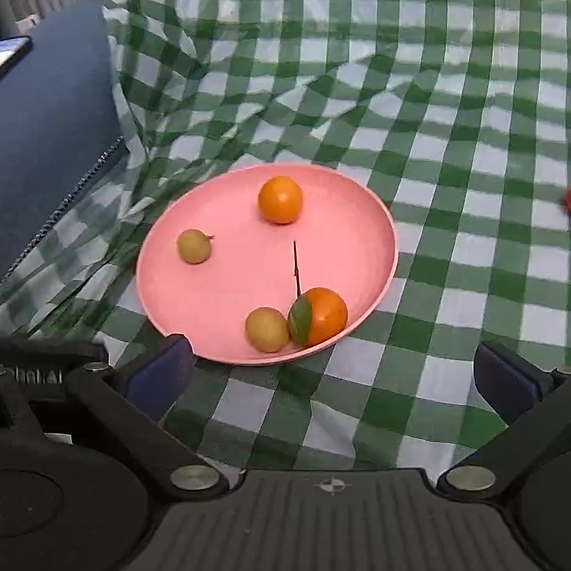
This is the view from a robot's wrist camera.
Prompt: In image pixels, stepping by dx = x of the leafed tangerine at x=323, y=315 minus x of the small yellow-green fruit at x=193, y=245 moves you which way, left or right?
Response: right

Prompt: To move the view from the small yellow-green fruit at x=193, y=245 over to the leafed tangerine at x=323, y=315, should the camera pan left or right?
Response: right

